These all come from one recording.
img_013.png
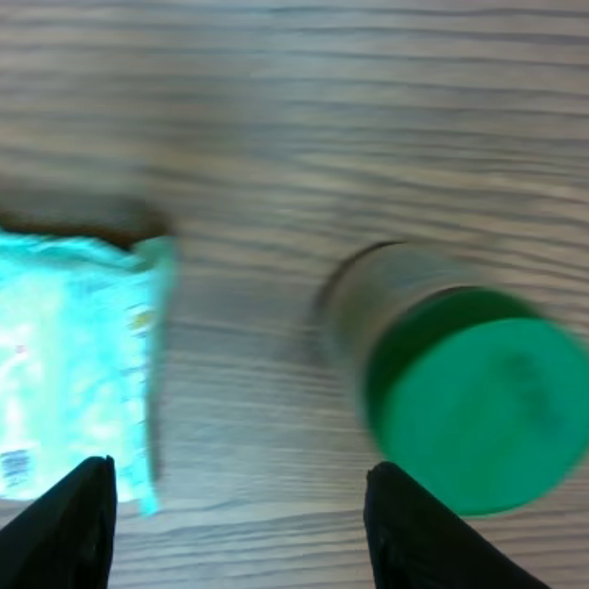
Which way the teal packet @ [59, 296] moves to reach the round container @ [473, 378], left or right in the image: right.
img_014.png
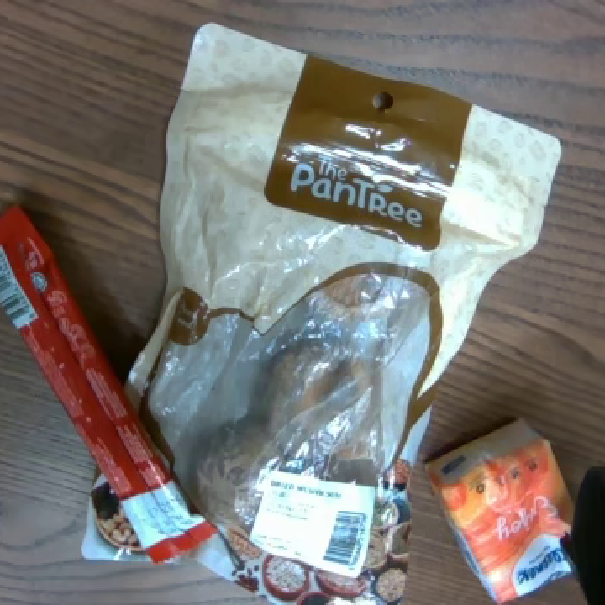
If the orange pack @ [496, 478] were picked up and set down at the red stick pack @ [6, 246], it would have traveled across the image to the left.
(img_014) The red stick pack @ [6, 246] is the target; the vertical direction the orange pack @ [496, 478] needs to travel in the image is up.
